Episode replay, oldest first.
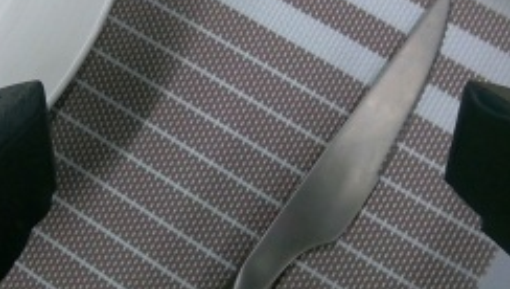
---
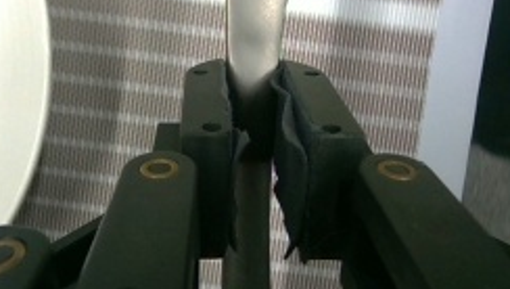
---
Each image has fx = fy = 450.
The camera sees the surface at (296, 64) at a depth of 0.108 m.
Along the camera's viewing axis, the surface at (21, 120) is 0.153 m out.
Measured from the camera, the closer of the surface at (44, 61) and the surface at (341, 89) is the surface at (44, 61).
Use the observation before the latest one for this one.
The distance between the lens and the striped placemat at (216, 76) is 0.160 m.
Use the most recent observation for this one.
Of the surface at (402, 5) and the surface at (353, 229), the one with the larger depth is the surface at (402, 5).
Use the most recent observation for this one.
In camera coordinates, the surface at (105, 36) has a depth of 0.179 m.
